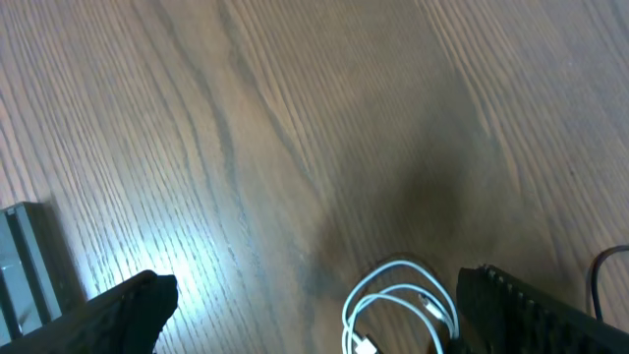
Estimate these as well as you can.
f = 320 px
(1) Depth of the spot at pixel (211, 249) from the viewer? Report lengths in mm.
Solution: 261 millimeters
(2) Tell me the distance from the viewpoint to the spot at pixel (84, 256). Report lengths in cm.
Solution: 24.8 centimeters
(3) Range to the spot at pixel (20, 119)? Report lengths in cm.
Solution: 26.1 centimeters
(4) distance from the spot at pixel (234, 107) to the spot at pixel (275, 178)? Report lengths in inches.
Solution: 2.9 inches
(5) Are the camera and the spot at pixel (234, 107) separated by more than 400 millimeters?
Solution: no
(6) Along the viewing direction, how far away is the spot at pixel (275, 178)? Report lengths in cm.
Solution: 27.9 centimeters
